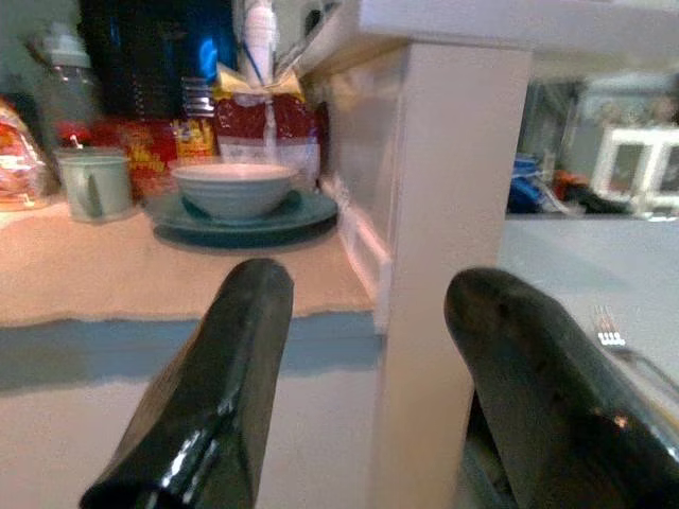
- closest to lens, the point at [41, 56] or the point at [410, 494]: the point at [410, 494]
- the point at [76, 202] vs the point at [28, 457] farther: the point at [76, 202]
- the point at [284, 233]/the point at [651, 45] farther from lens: the point at [284, 233]
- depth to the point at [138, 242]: 0.462 m
